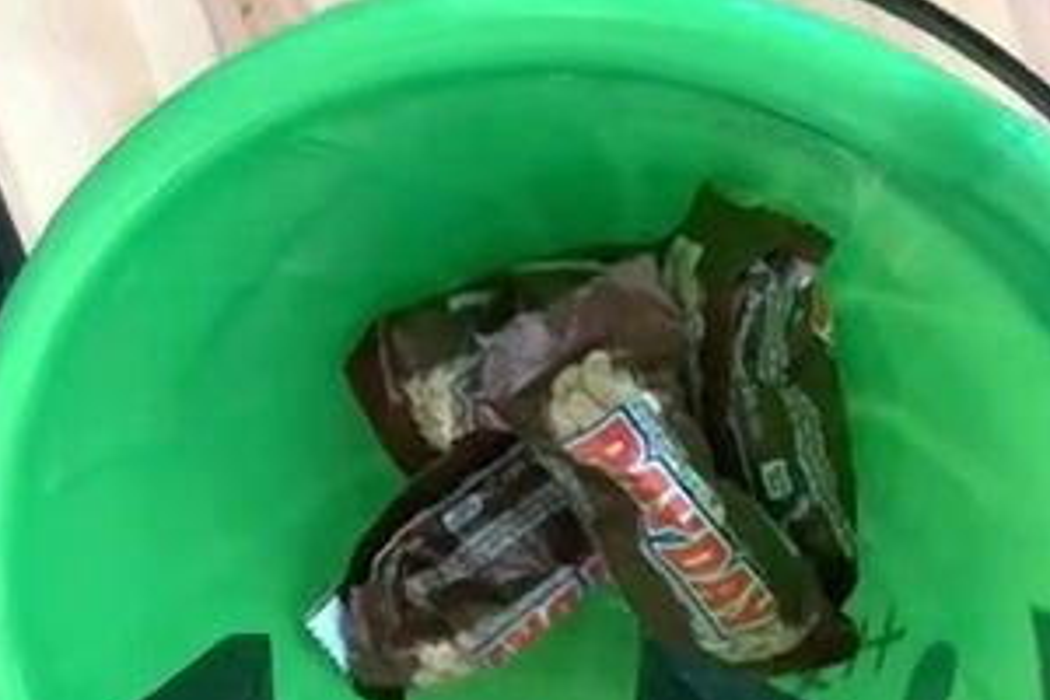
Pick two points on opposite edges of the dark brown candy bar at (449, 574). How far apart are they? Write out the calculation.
Physical span ≈ 4.0 cm
Endpoints: (392, 505), (515, 653)
Span in pixels = √((515 − 392)² + (653 − 505)²) = 192 px
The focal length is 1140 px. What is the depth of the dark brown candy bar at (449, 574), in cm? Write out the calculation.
Depth = focal length × physical span / span in pixels = 1140 × 4.0 / 192 = 23.8 cm
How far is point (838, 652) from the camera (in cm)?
22.7
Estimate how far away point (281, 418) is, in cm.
22.7
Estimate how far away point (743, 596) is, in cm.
21.8
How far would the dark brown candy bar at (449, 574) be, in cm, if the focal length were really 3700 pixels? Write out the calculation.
Depth = focal length × physical span / span in pixels = 3700 × 4.0 / 192 = 77.1 cm
